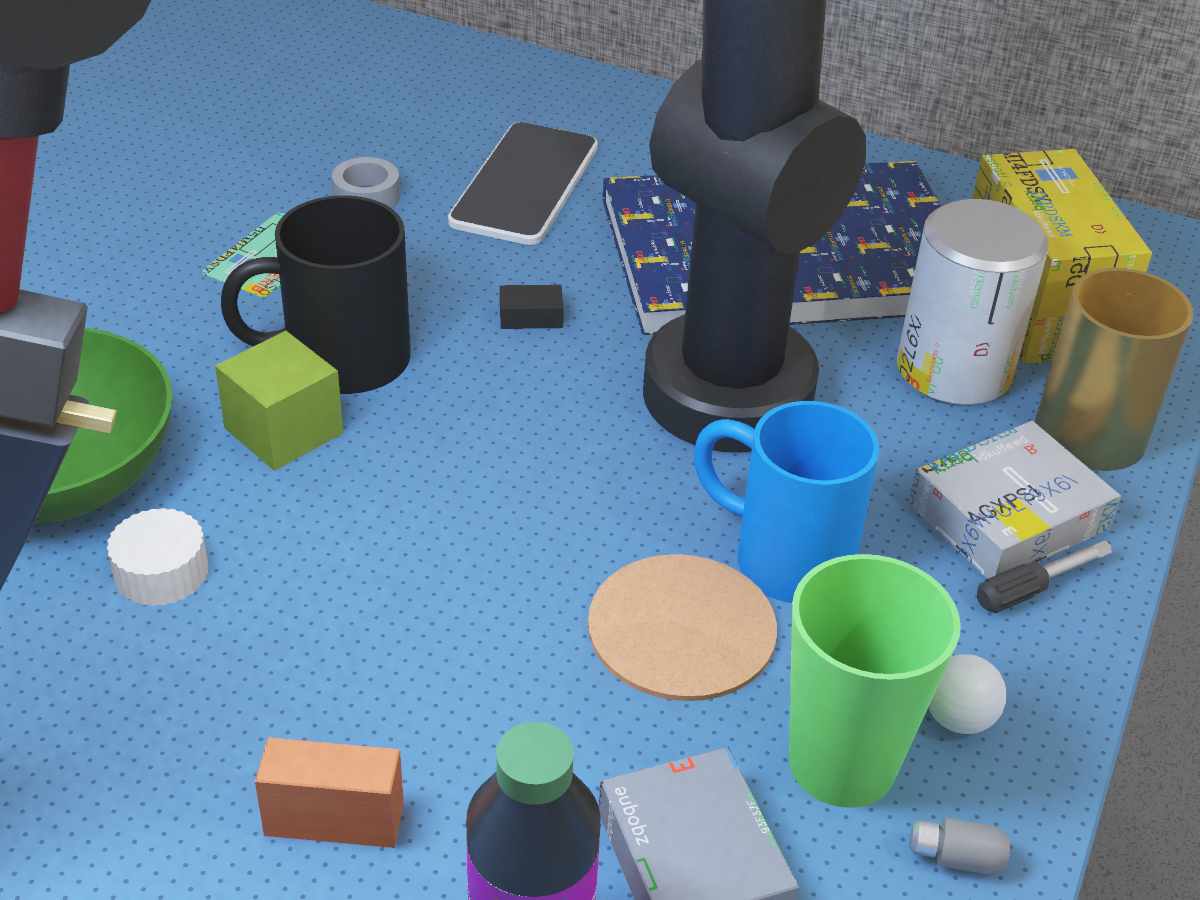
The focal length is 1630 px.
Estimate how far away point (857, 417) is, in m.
0.870
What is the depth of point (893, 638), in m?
0.785
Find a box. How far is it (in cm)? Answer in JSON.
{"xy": [1013, 499], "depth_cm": 91.8}
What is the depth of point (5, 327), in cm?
58.3
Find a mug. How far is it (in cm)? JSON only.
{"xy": [788, 503], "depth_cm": 84.4}
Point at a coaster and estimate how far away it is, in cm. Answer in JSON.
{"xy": [682, 627], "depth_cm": 86.9}
